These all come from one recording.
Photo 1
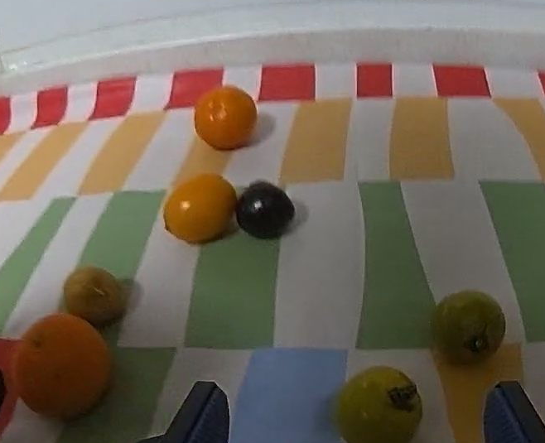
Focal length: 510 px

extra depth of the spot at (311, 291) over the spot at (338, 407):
63 mm
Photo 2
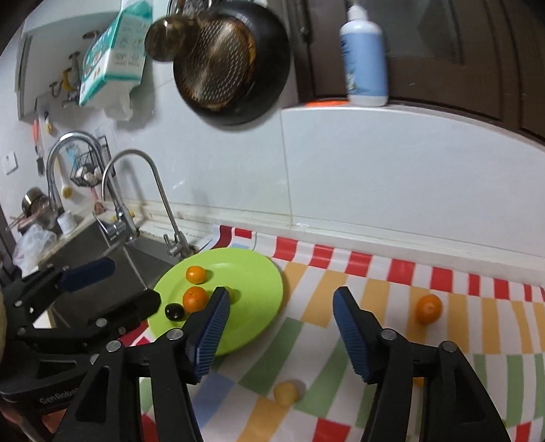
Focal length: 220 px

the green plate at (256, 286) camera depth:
329 mm
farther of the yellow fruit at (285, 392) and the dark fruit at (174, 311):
the dark fruit
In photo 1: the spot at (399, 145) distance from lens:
307 mm
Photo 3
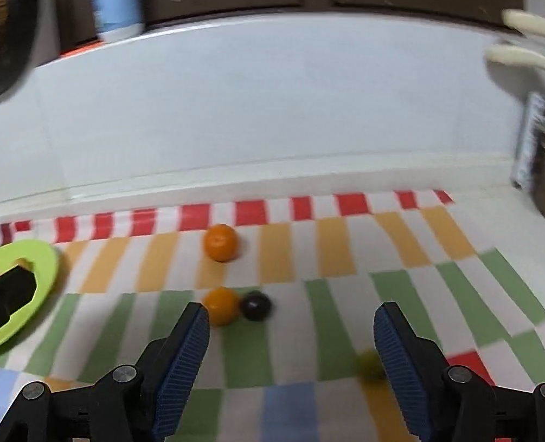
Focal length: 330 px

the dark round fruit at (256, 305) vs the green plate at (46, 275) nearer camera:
the dark round fruit
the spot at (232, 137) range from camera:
416 mm
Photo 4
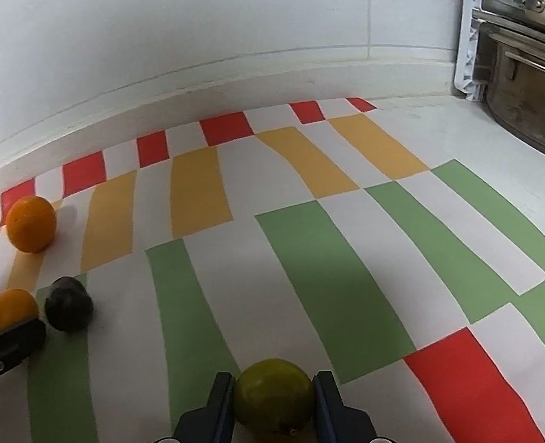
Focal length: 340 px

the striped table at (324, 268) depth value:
170 mm
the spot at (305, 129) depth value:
296 mm
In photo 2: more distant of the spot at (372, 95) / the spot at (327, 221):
the spot at (327, 221)
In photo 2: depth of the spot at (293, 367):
216 mm
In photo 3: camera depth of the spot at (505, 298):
266 mm
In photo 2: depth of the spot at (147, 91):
396 mm
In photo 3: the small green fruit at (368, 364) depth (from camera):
234 mm
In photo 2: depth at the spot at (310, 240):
385 mm
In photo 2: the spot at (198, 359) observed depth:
65 mm
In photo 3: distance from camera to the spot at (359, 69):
376 mm
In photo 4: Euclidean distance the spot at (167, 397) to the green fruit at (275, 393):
54 mm
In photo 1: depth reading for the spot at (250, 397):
182 mm
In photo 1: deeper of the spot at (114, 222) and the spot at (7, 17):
the spot at (7, 17)
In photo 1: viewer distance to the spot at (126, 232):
273 mm
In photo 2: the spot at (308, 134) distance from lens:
308 mm
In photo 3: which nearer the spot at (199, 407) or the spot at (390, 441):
the spot at (390, 441)
